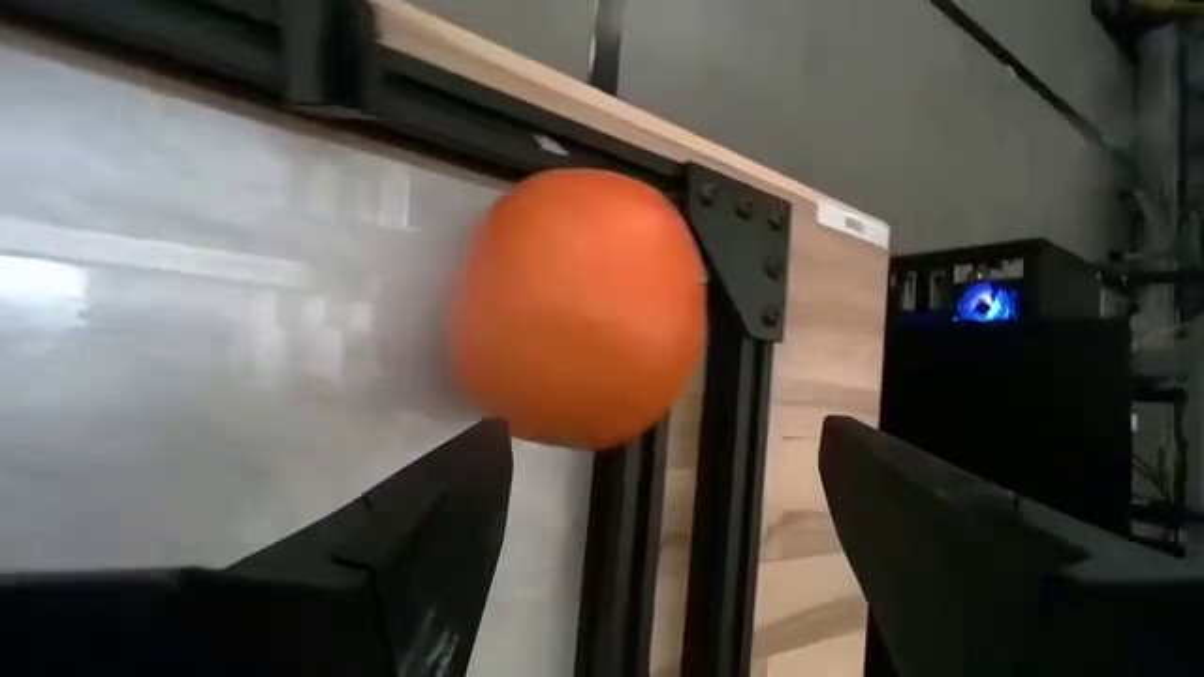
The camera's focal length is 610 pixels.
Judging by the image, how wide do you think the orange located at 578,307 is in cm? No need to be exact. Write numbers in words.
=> Seven centimetres.
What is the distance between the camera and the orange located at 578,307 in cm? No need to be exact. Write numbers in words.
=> Fifteen centimetres.
